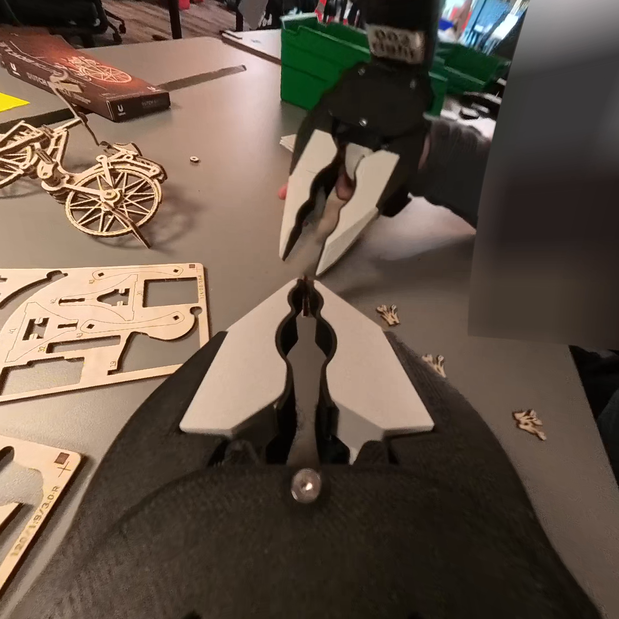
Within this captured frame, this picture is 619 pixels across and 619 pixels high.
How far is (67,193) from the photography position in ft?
0.67

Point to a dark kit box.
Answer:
(83, 77)

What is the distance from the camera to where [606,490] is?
0.568 feet

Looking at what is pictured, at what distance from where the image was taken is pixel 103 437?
0.431 feet

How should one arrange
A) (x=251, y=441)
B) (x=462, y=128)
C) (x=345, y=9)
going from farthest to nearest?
1. (x=345, y=9)
2. (x=462, y=128)
3. (x=251, y=441)

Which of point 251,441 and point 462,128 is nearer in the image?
point 251,441

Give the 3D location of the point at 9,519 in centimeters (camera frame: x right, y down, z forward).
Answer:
(-12.4, 8.6, 10.7)

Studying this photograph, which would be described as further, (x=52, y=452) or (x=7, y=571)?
(x=52, y=452)

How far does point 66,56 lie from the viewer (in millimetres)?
341

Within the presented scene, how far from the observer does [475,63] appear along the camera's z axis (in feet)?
3.28

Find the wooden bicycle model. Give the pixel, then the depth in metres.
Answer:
(100,187), 0.206 metres

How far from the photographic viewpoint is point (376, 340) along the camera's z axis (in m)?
0.09

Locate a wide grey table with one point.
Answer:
(234, 140)

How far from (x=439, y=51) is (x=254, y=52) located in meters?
0.70

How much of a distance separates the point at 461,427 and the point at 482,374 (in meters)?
0.18

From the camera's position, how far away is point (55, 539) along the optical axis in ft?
0.35

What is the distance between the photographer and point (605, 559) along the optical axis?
5.84 inches

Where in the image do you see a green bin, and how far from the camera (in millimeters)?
(311, 67), 432 millimeters

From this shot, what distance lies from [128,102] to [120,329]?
318mm

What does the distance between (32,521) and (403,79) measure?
0.32 m

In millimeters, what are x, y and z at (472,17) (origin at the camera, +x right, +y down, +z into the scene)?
(2338, -4183, 3725)
